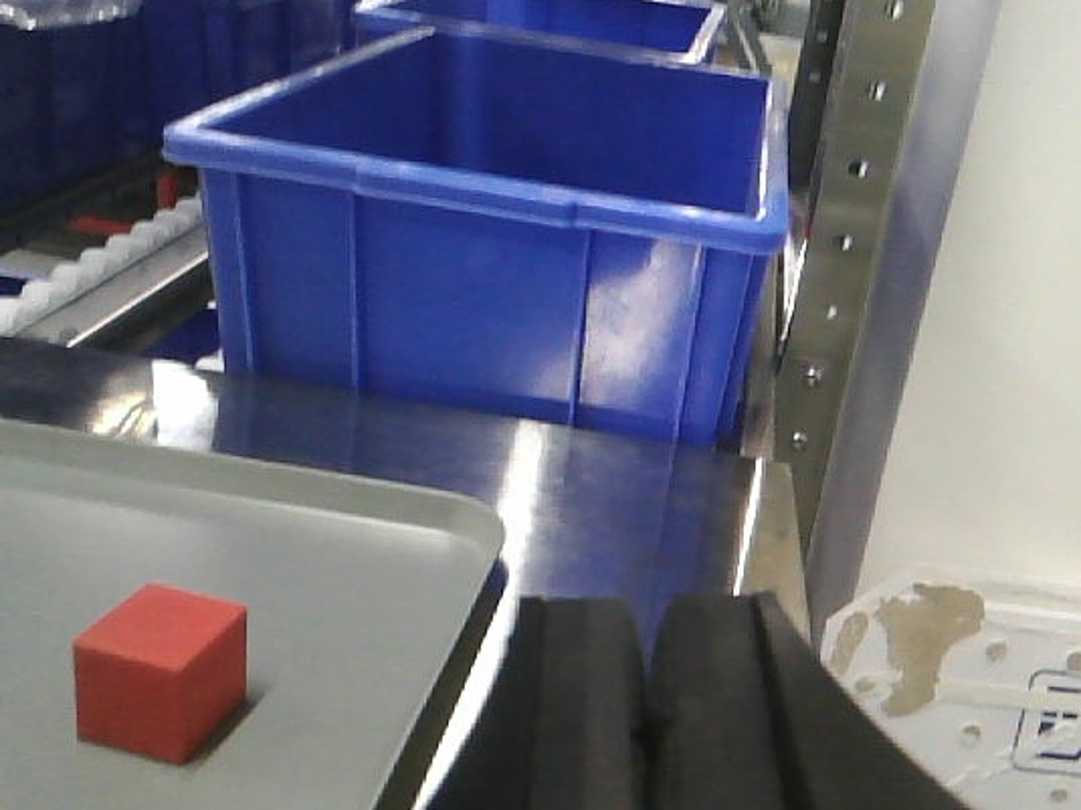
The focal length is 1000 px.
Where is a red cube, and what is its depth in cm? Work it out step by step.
Location: (158, 665)
Opposite edges: (74, 650), (242, 692)
Span in the image = sqrt((242 - 74)^2 + (692 - 650)^2) = 173 px
Physical span: about 5.1 cm
Distance from the camera = focal length * physical span / span in the image = 1000 * 5.1 / 173 = 29.5 cm
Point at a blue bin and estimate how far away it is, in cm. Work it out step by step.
Location: (473, 221)
Opposite edges: (202, 179), (765, 266)
Span in the image = sqrt((765 - 202)^2 + (266 - 179)^2) = 570 px
Physical span: about 31.5 cm
Distance from the camera = focal length * physical span / span in the image = 1000 * 31.5 / 570 = 55.3 cm
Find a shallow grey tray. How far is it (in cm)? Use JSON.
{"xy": [356, 574], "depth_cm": 40.7}
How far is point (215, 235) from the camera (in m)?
0.577
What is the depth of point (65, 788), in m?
0.291
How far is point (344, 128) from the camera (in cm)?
74.9
